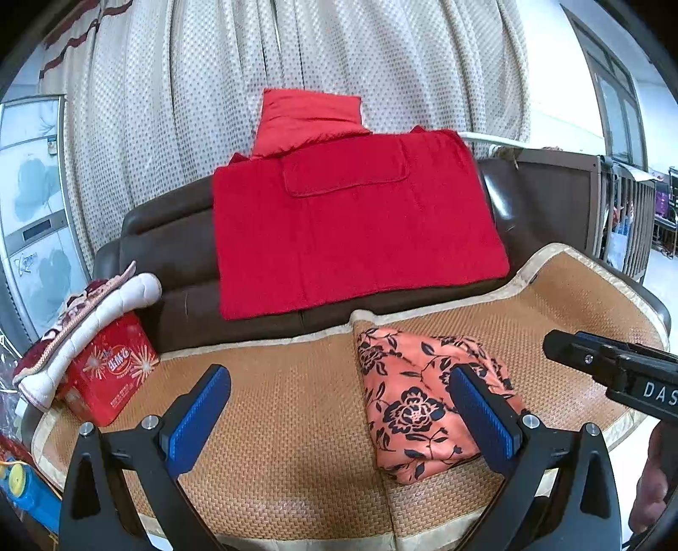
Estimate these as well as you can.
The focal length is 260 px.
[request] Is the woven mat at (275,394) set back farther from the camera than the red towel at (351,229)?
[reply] Nope.
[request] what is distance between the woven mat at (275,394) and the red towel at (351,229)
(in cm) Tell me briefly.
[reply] distance from the woven mat at (275,394) to the red towel at (351,229) is roughly 48.4 centimetres
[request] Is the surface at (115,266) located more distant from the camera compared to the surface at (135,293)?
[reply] Yep.
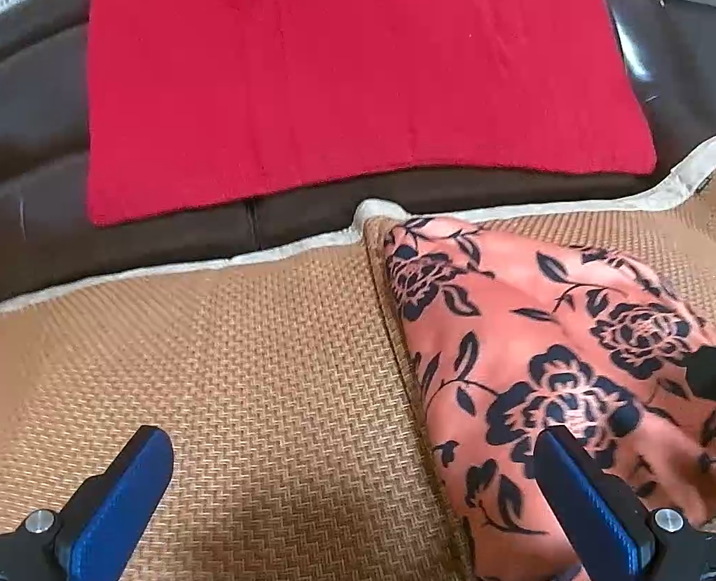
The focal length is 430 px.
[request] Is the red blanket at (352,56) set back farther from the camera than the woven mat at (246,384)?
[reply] Yep.
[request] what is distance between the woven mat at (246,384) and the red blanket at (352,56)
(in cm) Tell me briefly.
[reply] distance from the woven mat at (246,384) to the red blanket at (352,56) is roughly 45.7 centimetres
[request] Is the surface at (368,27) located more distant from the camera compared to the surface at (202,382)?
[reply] Yep.
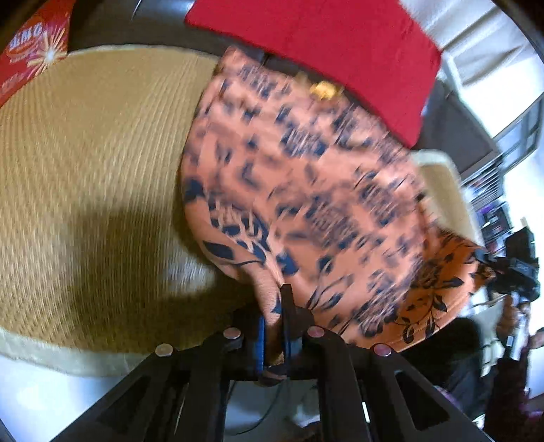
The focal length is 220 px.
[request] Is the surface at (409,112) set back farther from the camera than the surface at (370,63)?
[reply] Yep.
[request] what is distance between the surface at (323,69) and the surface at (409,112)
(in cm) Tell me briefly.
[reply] distance from the surface at (323,69) to the surface at (409,112) is roughly 39.1 centimetres
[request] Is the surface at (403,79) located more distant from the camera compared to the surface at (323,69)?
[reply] Yep.
